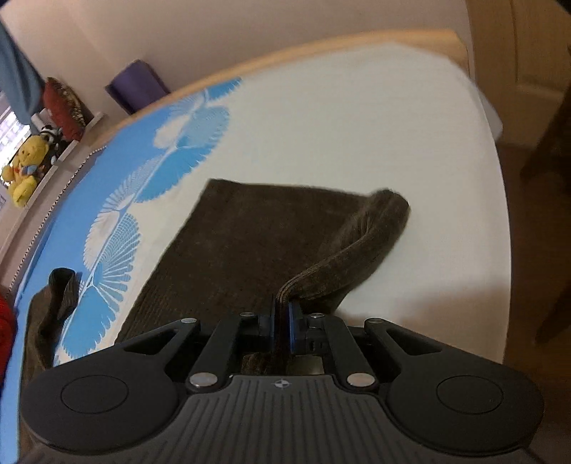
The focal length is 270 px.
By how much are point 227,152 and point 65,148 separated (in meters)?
1.315

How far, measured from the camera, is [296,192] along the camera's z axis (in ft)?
0.833

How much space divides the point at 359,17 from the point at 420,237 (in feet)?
2.690

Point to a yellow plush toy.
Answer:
(23,167)

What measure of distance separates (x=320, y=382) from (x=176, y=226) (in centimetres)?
28.9

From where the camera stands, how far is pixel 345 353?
69 mm

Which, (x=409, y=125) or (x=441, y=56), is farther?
(x=441, y=56)

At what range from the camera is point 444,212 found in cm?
18.1

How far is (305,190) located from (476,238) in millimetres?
158

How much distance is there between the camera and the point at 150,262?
291 millimetres

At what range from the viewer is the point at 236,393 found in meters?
0.052

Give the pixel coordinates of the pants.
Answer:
[257, 243]

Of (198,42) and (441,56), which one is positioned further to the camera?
(198,42)

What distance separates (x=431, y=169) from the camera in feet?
0.684

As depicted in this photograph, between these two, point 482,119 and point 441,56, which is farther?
point 441,56

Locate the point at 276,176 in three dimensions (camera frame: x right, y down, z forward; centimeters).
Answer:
(-0.6, -6.8, 28.5)

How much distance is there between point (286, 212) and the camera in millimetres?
243

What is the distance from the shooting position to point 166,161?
1.444 feet

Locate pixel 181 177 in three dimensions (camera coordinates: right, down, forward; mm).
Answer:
(-150, -92, 374)
